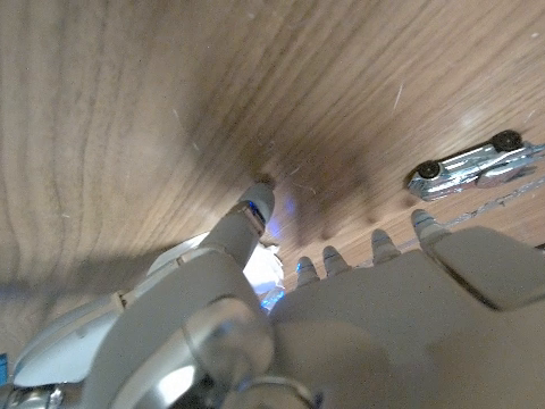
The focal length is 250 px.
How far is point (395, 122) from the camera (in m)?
0.129
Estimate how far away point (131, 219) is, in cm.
15.6
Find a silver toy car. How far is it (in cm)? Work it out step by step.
Pixel: (477, 167)
Edge pixels: (471, 148), (486, 186)
Size in the image = √((486 − 471)² + (186 − 148)²) = 41 px
Actual size ≈ 2.6 cm
Distance = focal length × actual size ÷ size in the image = 250 × 2.6 ÷ 41 = 15.9 cm
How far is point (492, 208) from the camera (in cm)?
24.4
